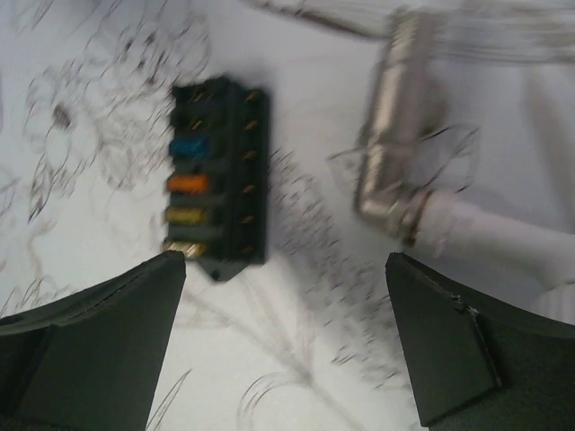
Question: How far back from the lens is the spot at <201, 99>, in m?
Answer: 0.176 m

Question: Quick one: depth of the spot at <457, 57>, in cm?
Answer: 15.6 cm

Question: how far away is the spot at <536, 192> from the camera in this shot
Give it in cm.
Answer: 14.1 cm

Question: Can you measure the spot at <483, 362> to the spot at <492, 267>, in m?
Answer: 0.081 m

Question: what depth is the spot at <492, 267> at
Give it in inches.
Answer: 5.7 in

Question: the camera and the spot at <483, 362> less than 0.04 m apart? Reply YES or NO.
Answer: NO

